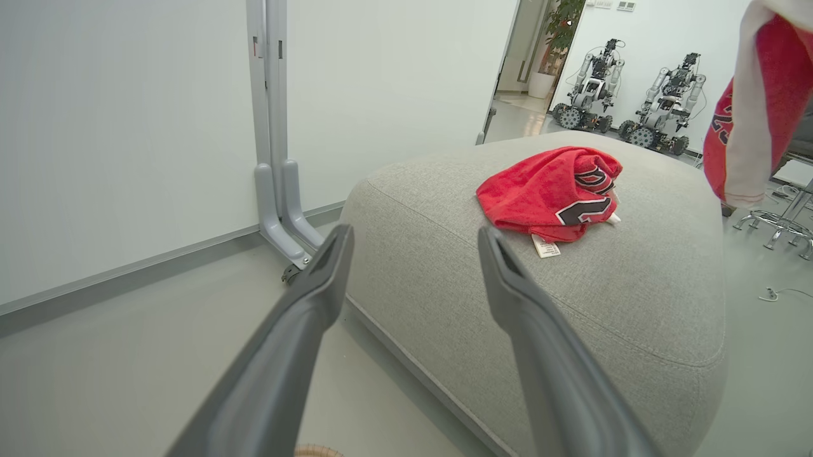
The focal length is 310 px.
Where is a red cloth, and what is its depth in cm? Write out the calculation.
Location: (543, 198)
Edges: (535, 154), (577, 238)
Apparent size = √((577 − 535)² + (238 − 154)²) = 94 px
Actual size ≈ 11.8 cm
Distance from the camera = focal length × actual size ÷ apparent size = 310 × 11.8 ÷ 94 = 38.9 cm
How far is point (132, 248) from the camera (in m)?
0.584
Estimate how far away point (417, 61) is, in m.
0.942
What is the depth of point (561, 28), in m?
4.103
